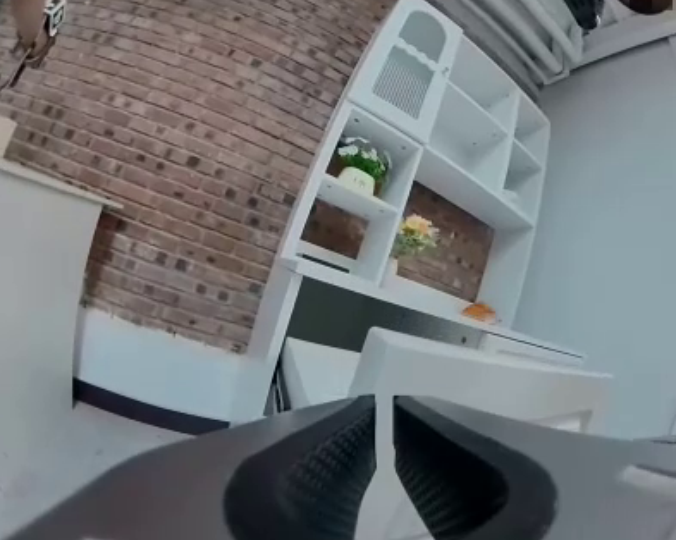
Question: Range to the surface at (362, 208) in inches? No need to be exact.
Answer: 35

Question: Is the surface at (427, 33) in excess of 60 inches from the lens? Return a boolean.
Answer: false

Question: Need depth of the surface at (312, 220) from the camera. Use inches. No need to be exact.
Answer: 40

Question: Camera-wise, the surface at (245, 147) or the surface at (544, 245), which is closer?
Answer: surface at (245, 147)

Question: Please tell me the depth of the surface at (420, 286) as seen from the camera. Use inches. No need to be exact.
Answer: 43

Question: Estimate depth: the surface at (601, 200). Use inches. No need to be exact.
Answer: 39

